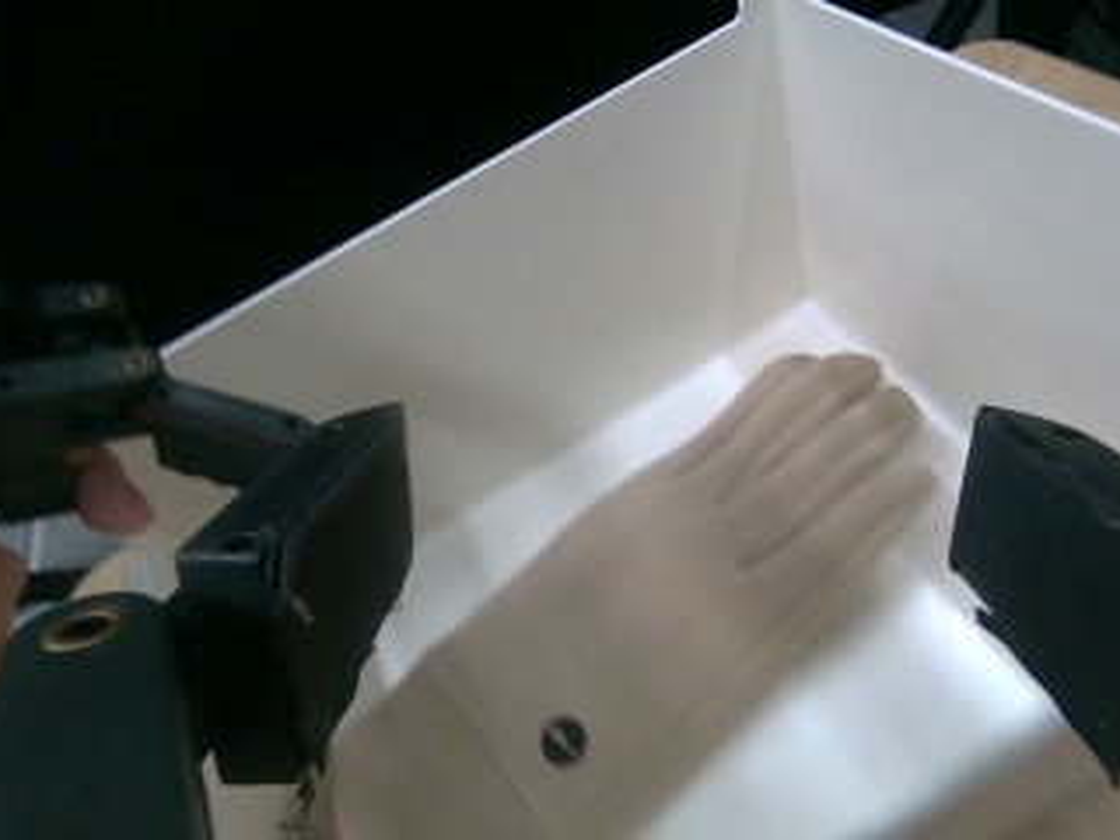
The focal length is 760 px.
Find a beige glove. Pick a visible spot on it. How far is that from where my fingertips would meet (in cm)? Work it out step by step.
Where the fingertips would meet: at (667, 463), depth ≈ 11.2 cm
Beige glove: at (589, 677), depth ≈ 25.3 cm
Forward = object depth - fingertip depth = 25.3 - 11.2 = 14.1 cm
Right of the fingertips ≈ -1.5 cm
Down from the fingertips ≈ 7.9 cm
Total distance = √(forward² + right² + down²) = √(14.1² + (-1.5)² + 7.9²) = 16.2 cm
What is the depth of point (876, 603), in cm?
26.1
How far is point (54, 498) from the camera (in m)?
0.16
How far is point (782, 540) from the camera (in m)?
0.26
